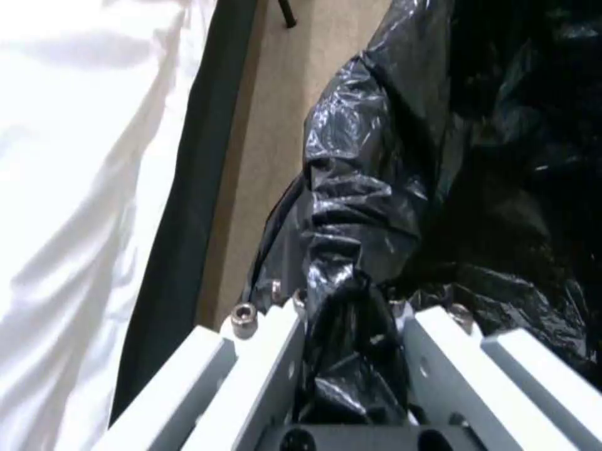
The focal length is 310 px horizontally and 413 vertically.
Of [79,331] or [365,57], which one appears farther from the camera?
[79,331]

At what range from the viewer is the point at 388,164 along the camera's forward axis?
0.426 feet

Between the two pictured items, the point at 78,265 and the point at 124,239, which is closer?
the point at 78,265

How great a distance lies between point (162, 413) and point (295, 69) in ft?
2.616

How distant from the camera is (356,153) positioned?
120 millimetres

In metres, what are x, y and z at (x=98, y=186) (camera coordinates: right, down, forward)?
(-0.139, -0.019, 0.209)

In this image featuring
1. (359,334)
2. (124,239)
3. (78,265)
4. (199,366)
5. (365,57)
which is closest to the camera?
(199,366)

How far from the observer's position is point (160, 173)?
273 mm

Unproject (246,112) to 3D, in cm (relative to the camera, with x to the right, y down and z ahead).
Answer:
(-13.9, -21.7, 79.4)

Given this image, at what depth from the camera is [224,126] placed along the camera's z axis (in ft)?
1.477

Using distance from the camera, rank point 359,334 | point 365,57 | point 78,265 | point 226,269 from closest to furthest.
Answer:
point 359,334
point 365,57
point 78,265
point 226,269

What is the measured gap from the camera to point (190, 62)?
1.071ft

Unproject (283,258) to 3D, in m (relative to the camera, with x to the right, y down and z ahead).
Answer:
(-0.006, 0.010, 0.119)

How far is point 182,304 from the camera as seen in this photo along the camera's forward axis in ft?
1.175

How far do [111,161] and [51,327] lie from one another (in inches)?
3.52

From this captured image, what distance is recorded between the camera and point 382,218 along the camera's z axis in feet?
0.365

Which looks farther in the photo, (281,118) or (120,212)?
(281,118)

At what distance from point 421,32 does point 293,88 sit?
66.5 cm

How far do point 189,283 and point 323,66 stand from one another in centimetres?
55.1

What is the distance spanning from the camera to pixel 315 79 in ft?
2.442

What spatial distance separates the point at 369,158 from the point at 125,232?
0.202 meters

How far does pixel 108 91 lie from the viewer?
218 millimetres

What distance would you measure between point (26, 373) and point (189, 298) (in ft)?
0.626
